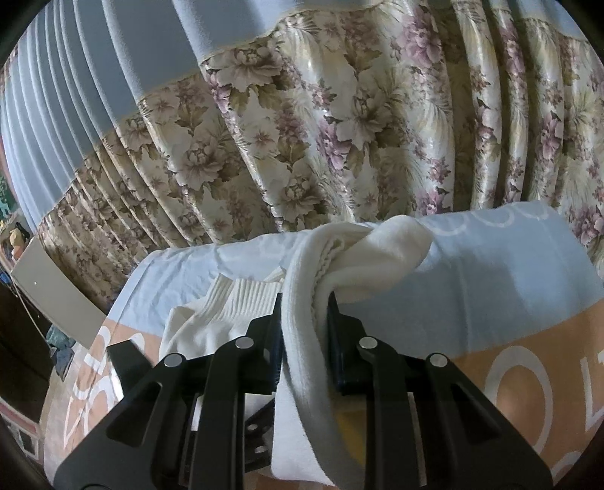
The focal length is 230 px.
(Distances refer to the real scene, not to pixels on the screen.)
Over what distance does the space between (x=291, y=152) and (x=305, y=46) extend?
297 millimetres

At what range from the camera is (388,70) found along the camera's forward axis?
1.209 ft

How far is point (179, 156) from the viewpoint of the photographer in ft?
1.72

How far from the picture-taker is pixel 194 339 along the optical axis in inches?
11.34

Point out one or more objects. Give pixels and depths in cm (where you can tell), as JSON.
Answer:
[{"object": "ribbed hem", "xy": [242, 302], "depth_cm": 34.1}, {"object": "flowered curtain", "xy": [340, 124], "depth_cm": 40.1}, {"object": "white board", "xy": [53, 294]}, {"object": "white sweater", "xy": [340, 256], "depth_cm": 13.6}]

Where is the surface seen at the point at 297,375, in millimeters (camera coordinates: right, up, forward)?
(-2, -47, 71)

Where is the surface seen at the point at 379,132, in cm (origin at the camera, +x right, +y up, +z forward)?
(18.1, 25.3, 47.9)

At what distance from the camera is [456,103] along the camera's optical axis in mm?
356

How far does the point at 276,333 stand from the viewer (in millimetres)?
84

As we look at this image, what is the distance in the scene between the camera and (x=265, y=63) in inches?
16.67

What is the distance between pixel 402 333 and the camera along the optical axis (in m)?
0.24

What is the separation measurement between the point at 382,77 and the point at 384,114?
90 millimetres

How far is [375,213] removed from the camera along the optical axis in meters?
0.56

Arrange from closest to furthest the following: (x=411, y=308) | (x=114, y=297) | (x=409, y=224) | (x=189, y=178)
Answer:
(x=409, y=224) → (x=411, y=308) → (x=189, y=178) → (x=114, y=297)

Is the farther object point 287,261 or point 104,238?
point 104,238

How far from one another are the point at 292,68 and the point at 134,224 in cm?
81.1

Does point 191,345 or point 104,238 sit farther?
point 104,238

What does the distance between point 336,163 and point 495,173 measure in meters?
0.37
